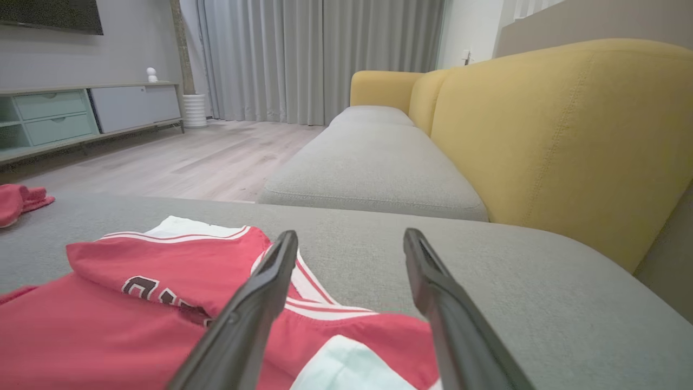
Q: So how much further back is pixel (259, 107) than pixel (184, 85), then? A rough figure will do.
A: 69 centimetres
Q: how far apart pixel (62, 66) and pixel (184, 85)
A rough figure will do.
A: 125 centimetres
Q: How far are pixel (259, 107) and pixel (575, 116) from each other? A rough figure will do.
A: 391 centimetres
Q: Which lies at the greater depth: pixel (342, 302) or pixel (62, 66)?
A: Pixel (62, 66)
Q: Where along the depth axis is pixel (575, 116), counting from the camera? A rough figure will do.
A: 46 centimetres
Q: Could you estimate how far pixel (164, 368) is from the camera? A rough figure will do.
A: 17 centimetres
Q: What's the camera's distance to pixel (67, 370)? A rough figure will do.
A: 16 centimetres
